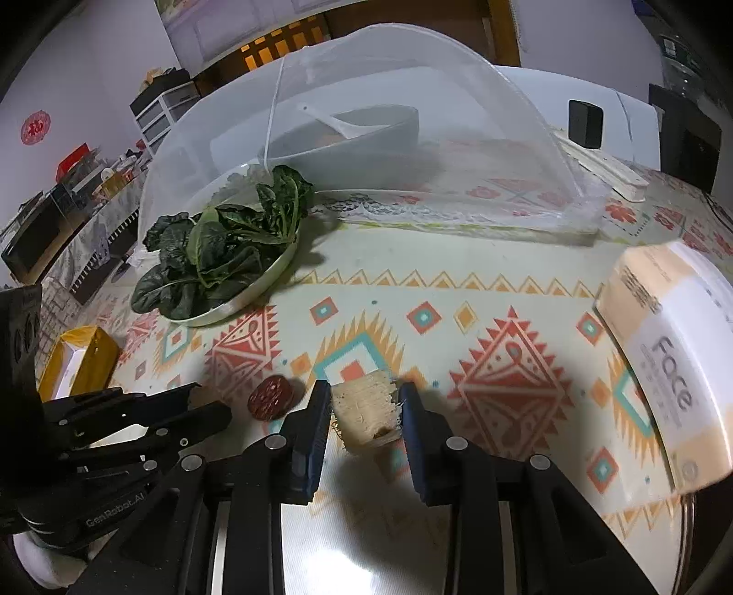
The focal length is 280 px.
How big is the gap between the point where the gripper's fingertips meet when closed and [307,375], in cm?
5.1

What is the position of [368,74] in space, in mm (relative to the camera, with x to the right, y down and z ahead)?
(7, -263, 222)

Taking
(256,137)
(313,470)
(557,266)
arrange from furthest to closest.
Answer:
(256,137) > (557,266) > (313,470)

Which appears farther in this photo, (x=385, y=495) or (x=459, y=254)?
(x=459, y=254)

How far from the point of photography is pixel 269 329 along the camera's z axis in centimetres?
19.9

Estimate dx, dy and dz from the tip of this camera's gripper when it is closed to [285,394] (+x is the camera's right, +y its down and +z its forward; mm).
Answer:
(-43, 7, 18)

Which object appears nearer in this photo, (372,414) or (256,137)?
(372,414)

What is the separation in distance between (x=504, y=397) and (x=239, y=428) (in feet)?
0.51

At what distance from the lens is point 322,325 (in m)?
0.19

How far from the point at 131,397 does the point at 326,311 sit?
0.484 feet

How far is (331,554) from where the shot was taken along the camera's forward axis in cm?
9.8

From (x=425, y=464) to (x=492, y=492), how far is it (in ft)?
0.07

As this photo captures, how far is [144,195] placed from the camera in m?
0.35

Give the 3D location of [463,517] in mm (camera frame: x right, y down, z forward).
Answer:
(23, 46, 49)

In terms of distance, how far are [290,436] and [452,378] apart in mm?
94

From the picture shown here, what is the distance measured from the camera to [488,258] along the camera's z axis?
0.620 feet

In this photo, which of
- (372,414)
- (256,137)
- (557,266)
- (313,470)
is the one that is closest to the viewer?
(313,470)

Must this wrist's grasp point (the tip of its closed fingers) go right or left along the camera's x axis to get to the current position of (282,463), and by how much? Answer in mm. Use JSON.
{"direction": "left", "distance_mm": 24}

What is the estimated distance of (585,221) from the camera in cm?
14.6

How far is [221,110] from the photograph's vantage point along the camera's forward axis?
292mm

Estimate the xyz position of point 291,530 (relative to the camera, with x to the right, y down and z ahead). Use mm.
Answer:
(-35, 109, 109)

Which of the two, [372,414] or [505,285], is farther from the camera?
[505,285]

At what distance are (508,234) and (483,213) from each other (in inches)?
1.05

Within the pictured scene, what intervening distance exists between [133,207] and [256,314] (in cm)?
150.7

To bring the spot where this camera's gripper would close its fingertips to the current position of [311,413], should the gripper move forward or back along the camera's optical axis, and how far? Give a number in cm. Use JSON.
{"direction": "back", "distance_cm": 3.5}

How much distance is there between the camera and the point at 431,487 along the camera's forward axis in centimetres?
6.5

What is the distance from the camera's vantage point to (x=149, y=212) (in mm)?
365
